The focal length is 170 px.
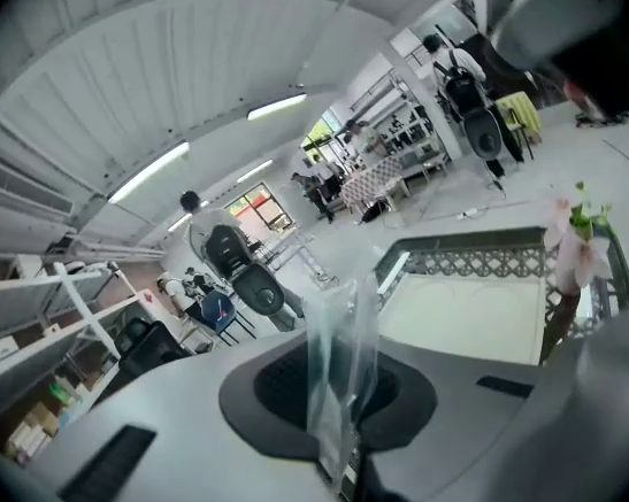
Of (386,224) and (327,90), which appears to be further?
(327,90)

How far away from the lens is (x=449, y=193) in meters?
1.954

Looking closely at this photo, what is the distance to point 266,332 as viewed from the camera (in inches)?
90.37

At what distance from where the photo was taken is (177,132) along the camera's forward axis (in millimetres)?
1859

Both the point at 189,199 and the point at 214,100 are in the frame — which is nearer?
the point at 189,199

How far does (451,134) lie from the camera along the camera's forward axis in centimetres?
245.4

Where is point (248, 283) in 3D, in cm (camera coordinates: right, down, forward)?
(-48.9, 24.2, 124.8)

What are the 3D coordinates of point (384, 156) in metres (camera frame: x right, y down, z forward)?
(1.246, -1.688, 2.723)

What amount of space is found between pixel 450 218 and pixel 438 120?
2574 mm

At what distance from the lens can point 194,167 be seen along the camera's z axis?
9.633 ft

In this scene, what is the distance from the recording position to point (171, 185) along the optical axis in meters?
2.834

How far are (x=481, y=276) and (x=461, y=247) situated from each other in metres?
0.115

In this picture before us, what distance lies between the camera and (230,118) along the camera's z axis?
90.06 inches

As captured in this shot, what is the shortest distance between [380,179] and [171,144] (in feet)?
10.466

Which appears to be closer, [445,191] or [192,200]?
[192,200]

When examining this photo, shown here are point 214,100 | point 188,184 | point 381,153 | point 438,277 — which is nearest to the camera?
point 438,277

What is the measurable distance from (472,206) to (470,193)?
336 millimetres

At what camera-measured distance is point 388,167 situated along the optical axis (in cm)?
245.8

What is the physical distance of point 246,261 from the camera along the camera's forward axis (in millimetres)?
1274

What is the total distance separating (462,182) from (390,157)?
1.190m

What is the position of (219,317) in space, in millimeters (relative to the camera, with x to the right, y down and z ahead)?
(-1361, 955, 2234)

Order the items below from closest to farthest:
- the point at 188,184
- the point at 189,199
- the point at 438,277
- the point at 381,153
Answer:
1. the point at 438,277
2. the point at 189,199
3. the point at 381,153
4. the point at 188,184

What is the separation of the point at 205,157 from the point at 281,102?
184.5cm
